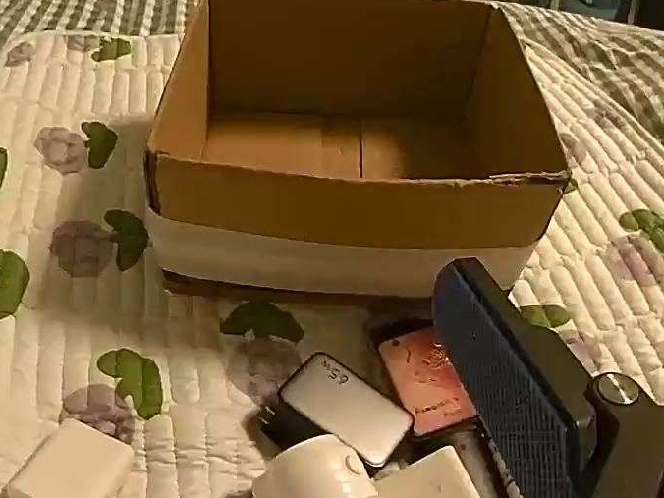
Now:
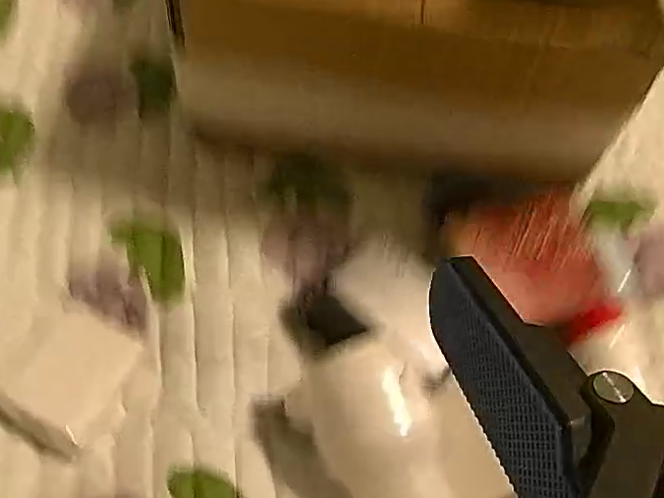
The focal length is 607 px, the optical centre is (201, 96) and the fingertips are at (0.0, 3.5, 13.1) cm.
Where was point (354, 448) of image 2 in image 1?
out of view
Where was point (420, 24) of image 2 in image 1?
[358, 176]
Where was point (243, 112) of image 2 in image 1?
[207, 258]
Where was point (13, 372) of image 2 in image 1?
[21, 471]
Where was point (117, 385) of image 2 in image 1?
[111, 483]
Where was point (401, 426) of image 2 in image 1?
out of view
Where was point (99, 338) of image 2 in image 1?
[94, 442]
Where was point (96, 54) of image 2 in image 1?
[78, 210]
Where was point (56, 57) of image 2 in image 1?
[43, 213]
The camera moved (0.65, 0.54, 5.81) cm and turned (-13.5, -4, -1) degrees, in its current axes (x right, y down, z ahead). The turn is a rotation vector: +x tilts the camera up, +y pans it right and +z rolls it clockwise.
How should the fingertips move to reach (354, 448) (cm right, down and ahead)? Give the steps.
Same point in image 1: out of view, so can't triangulate
Depth ≈ 16.4 cm
Right of the camera ≈ 4.8 cm
Down from the camera ≈ 11.2 cm
From the fingertips = (right, down, depth) − fingertips = (4.8, 11.2, 16.4) − (0.0, 3.5, 13.1) = (4.8, 7.7, 3.3) cm
If I closed now, would that point be between the fingertips? no
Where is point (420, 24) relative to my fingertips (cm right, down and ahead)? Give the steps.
Same point in image 1: (358, 176)
Lens distortion: too large to triangulate
Depth ≈ 20.3 cm
Right of the camera ≈ 7.7 cm
Down from the camera ≈ -2.5 cm
From the fingertips = (right, down, depth) − fingertips = (7.7, -2.5, 20.3) − (0.0, 3.5, 13.1) = (7.7, -6.0, 7.2) cm
If I closed now, would that point be between the fingertips? no
